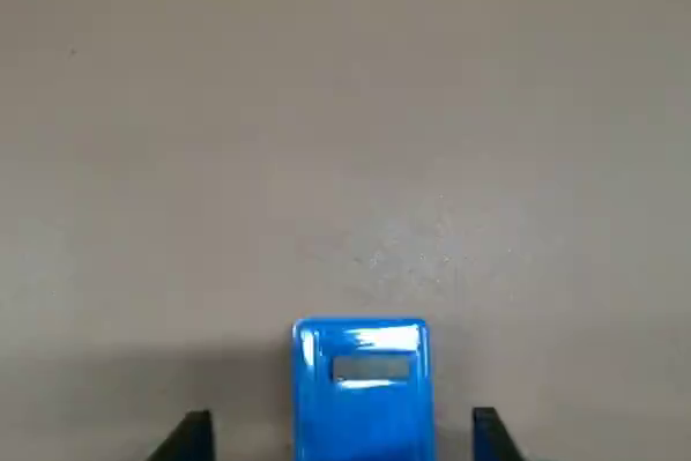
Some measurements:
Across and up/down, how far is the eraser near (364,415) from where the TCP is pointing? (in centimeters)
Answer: 0.6 centimetres right, then 0.4 centimetres down
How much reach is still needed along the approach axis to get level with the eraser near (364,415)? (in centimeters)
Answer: 0.6 centimetres
